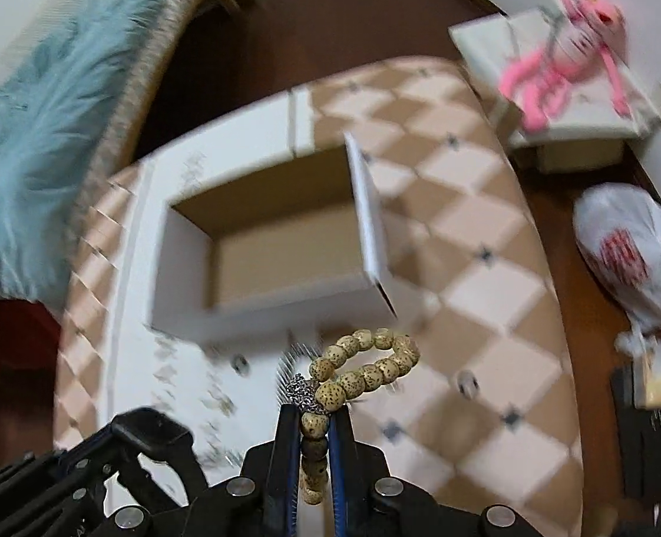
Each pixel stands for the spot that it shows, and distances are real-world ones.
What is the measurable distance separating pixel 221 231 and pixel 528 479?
34.0cm

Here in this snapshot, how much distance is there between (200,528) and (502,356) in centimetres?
22.3

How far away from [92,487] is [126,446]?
43 millimetres

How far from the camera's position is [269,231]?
1.093ft

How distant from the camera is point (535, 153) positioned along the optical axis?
24.71 inches

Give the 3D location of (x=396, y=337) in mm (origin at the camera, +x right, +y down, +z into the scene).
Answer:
(25, 25, 132)

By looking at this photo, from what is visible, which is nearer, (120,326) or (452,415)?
(452,415)

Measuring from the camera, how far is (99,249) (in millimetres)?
440

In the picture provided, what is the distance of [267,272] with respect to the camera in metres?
0.316

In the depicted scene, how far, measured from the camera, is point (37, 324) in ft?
1.715

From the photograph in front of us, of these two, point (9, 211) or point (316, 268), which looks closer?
point (316, 268)

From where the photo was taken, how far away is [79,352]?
37.3 centimetres

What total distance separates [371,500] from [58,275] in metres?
0.577

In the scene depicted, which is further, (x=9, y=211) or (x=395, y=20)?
(x=395, y=20)

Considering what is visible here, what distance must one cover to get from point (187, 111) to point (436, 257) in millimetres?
1466

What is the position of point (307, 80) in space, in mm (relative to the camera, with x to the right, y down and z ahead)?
(-74, -680, 1179)

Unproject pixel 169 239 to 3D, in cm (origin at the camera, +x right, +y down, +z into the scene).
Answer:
(-14.1, -2.9, 29.9)

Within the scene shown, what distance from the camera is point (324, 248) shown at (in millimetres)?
303

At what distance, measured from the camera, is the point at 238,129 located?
1.402ft

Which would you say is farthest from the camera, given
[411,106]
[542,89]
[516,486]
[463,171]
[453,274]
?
[542,89]

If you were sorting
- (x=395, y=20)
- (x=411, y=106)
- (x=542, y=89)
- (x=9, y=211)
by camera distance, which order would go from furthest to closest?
(x=395, y=20), (x=542, y=89), (x=9, y=211), (x=411, y=106)

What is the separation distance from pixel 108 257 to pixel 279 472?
17.86 inches

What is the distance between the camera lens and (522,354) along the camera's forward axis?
0.717ft
